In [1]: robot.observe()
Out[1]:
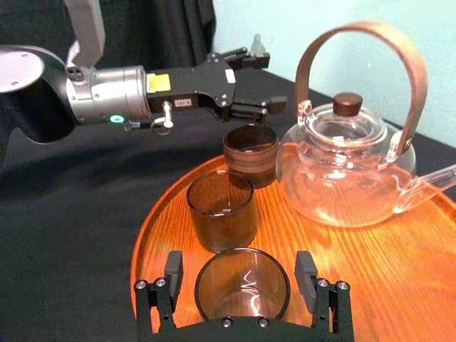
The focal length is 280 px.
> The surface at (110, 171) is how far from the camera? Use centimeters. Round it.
44 cm.
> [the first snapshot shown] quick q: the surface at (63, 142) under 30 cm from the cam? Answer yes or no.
No.
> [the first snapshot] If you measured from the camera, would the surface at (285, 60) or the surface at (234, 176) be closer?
The surface at (234, 176).
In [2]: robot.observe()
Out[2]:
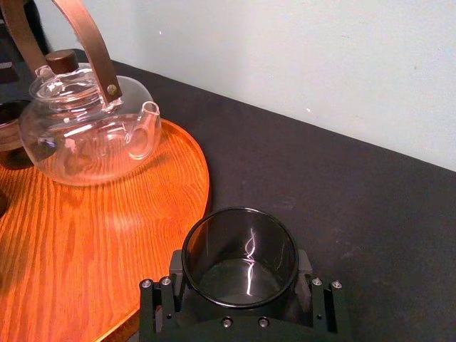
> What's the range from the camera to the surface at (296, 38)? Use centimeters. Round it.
34 cm.
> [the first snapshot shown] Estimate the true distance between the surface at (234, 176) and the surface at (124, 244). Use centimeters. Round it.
15 cm.
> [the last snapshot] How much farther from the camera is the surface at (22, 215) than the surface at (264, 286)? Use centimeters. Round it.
9 cm.
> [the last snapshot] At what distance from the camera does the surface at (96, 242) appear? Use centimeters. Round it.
25 cm.
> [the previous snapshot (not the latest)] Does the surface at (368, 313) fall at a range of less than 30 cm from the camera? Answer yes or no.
Yes.
